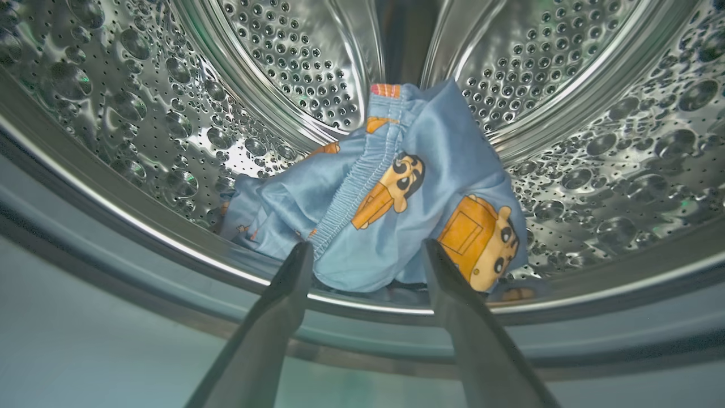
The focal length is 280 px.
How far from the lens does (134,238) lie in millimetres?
127

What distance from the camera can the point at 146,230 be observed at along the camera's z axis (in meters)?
0.131

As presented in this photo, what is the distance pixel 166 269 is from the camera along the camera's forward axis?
5.09 inches

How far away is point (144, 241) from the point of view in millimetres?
130

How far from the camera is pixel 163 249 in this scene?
0.133 metres

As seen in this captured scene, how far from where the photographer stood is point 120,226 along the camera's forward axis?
12.5cm
